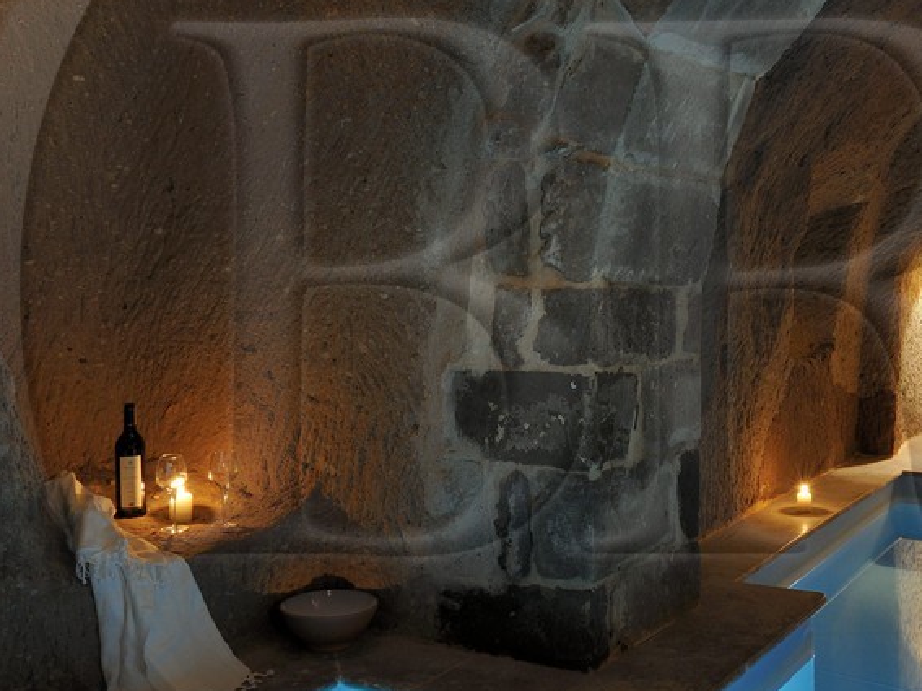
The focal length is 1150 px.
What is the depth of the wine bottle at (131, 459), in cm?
320.0
